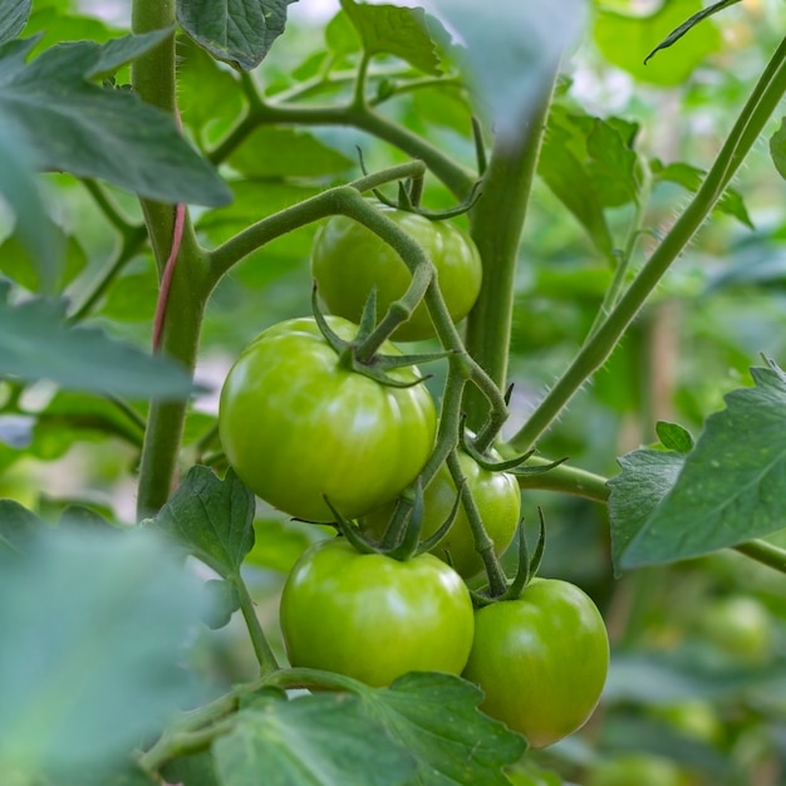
How far from the camera would you say the large green tomato at (322, 425) is? A rough figure will do.
55 centimetres
How far from the camera would you say the tomato calyx at (398, 529) is? A rough figure will do.
57 centimetres
How far from the camera would you say the spot at pixel (371, 667) is? A rough figure will do.
55 centimetres
